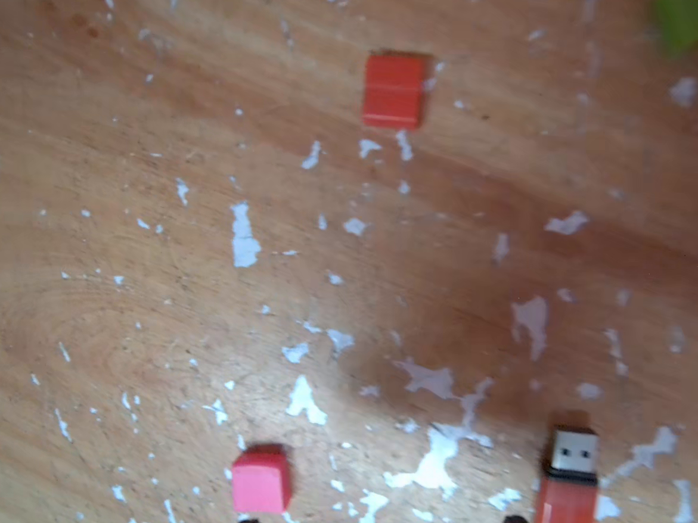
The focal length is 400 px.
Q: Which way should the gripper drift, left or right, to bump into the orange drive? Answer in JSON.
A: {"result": "right"}
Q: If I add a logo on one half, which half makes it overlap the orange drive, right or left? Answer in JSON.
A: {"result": "right"}
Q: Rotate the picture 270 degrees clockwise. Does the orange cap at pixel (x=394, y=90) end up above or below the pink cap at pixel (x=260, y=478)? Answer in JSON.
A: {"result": "above"}
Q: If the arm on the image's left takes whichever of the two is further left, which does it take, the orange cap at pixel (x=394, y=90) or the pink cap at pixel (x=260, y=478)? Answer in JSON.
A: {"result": "the pink cap"}
